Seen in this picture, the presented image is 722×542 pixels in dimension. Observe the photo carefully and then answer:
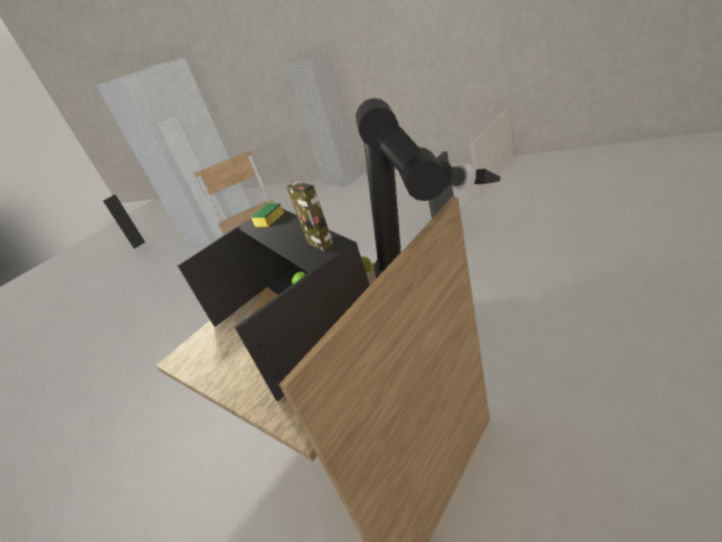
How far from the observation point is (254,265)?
5.367ft

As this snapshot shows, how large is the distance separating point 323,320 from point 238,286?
0.51 metres

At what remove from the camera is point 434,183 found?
3.406 ft

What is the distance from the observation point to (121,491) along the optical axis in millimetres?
2026

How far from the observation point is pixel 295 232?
1.40 m

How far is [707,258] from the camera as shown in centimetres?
227.9

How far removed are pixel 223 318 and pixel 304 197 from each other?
67.1 centimetres

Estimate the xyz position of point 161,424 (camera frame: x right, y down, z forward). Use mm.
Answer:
(-1063, 816, 2313)

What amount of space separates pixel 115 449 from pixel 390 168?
2.11m

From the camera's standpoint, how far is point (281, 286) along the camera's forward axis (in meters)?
1.66

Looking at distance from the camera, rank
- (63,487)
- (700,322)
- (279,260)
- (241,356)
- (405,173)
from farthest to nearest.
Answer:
(63,487)
(700,322)
(279,260)
(241,356)
(405,173)

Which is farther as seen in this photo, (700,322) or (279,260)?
(700,322)

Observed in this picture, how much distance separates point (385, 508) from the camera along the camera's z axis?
122.0 cm

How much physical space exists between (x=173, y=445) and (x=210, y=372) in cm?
107.2

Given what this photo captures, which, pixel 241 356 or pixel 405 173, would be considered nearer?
pixel 405 173

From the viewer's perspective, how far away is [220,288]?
155.0cm

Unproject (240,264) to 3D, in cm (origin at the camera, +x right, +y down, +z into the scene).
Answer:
(-44.1, -2.3, 159.1)
